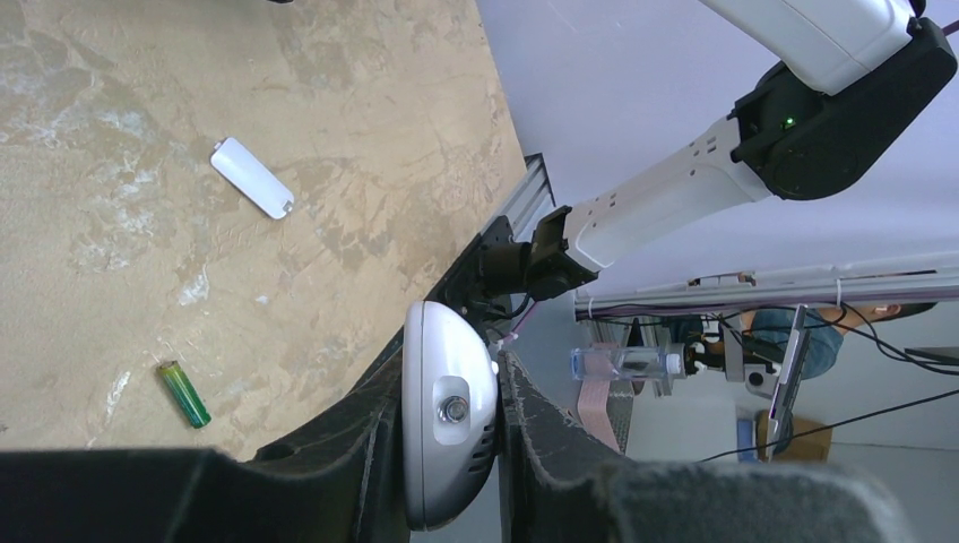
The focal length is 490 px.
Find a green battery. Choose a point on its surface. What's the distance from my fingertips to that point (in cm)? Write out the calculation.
Where the fingertips would meet: pixel (460, 355), depth ~ 14.8 cm
Green battery: pixel (171, 372), depth ~ 27.6 cm
Ahead = object depth - fingertip depth = 27.6 - 14.8 = 12.8 cm
Right of the fingertips ~ -17.3 cm
Down from the fingertips ~ 3.1 cm
Distance = sqrt(ahead**2 + right**2 + down**2) = sqrt(12.8**2 + (-17.3)**2 + 3.1**2) = 21.7 cm
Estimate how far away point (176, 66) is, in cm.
30.1
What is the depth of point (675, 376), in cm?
80.3
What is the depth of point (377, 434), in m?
0.084
